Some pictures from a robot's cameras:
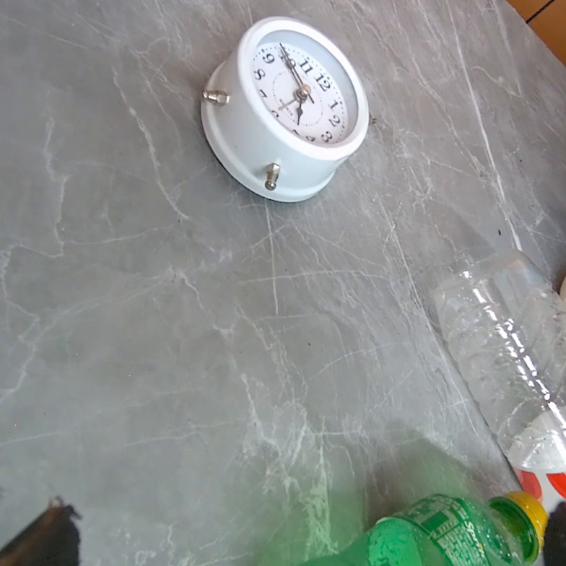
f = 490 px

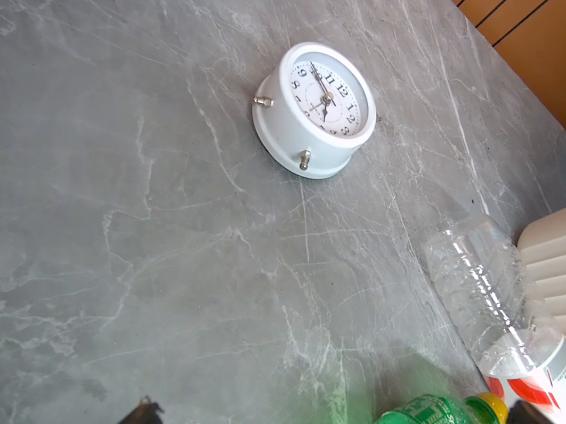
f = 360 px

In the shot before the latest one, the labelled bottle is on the right.
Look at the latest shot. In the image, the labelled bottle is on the right.
